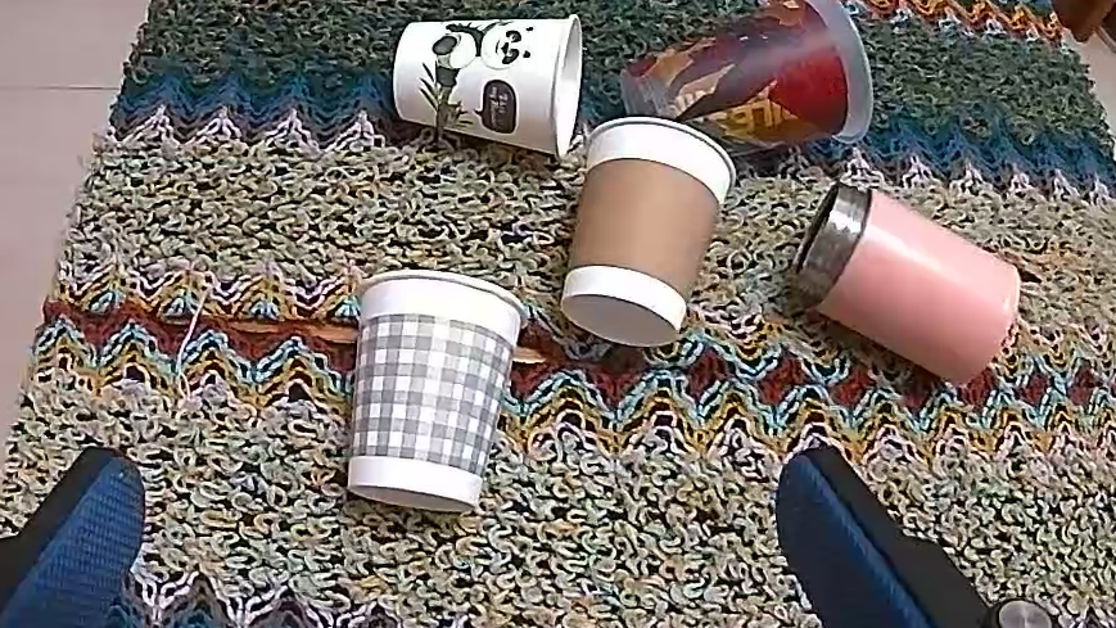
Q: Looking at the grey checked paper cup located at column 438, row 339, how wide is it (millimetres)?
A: roughly 59 millimeters
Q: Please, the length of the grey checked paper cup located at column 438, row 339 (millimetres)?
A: Maybe 92 millimeters.
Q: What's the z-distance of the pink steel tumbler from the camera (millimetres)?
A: Around 317 millimeters.
